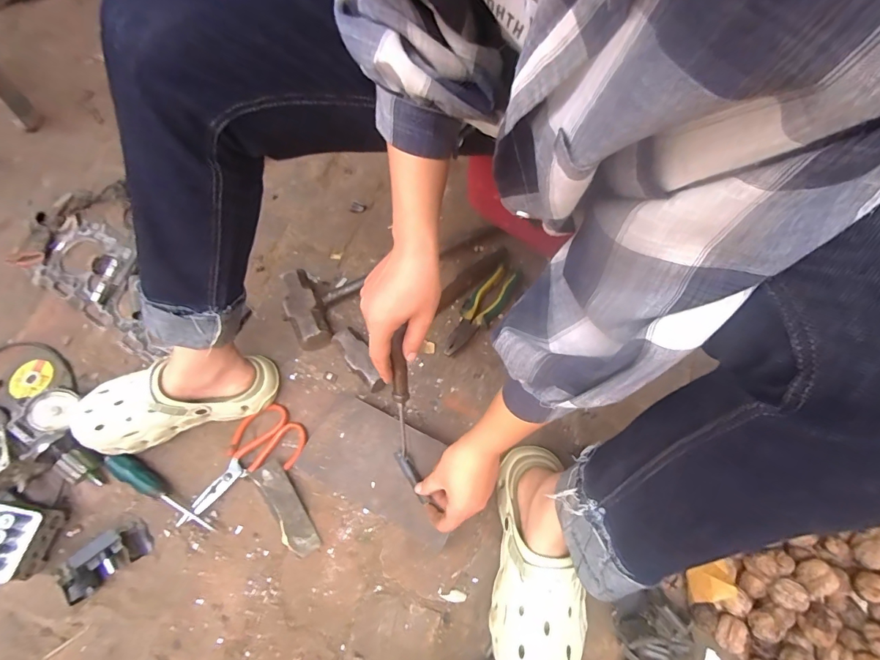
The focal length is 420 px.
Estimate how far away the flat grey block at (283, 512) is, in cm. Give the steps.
Edge pixels: (263, 465), (309, 554)
Actual size across the line of sight ≈ 13.7 cm
Size in the image = √((309 − 263)² + (554 − 465)²) = 100 px
Distance = focal length × actual size / size in the image = 420 × 13.7 / 100 = 57.5 cm
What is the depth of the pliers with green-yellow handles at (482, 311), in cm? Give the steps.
Edge pixels: (518, 271), (444, 353)
Actual size across the line of sight ≈ 18.3 cm
Size in the image = √((518 − 444)² + (353 − 271)²) = 110 px
Distance = focal length × actual size / size in the image = 420 × 18.3 / 110 = 69.9 cm
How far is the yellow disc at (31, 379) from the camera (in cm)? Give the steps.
Edge pixels: (9, 393), (52, 364)
Actual size across the line of sight ≈ 8.0 cm
Size in the image = √((52 − 9)² + (393 − 364)²) = 52 px
Distance = focal length × actual size / size in the image = 420 × 8.0 / 52 = 64.6 cm
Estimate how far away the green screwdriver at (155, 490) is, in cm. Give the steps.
Edge pixels: (103, 462), (212, 527)
Actual size across the line of sight ≈ 17.5 cm
Size in the image = √((212 − 103)² + (527 − 462)²) = 127 px
Distance = focal length × actual size / size in the image = 420 × 17.5 / 127 = 57.9 cm
